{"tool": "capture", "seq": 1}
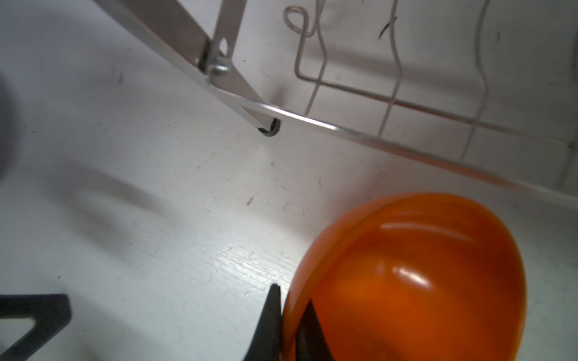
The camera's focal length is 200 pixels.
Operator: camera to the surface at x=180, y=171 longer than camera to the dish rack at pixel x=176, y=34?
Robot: Yes
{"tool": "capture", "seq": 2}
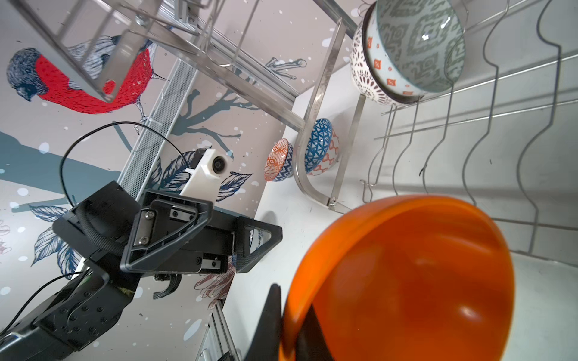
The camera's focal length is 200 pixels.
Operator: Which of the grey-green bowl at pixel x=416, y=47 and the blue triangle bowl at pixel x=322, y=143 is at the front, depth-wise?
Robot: The grey-green bowl
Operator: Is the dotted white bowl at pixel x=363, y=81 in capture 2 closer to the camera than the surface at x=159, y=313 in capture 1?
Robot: No
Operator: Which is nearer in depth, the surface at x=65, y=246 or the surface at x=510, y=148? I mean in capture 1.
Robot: The surface at x=510, y=148
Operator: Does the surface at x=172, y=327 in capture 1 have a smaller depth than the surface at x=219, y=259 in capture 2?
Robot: Yes
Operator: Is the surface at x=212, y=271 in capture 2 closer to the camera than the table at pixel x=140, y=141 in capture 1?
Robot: No
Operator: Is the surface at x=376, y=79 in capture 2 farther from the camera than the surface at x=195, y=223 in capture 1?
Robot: Yes
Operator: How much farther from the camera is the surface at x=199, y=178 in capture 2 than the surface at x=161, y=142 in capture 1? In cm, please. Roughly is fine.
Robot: 8 cm
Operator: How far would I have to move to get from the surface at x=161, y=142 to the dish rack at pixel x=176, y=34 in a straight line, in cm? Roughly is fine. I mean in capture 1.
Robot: 14 cm
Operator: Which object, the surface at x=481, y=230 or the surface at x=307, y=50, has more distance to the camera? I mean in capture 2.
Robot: The surface at x=307, y=50
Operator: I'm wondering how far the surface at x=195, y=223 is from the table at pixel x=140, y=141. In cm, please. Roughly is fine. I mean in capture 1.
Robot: 8 cm
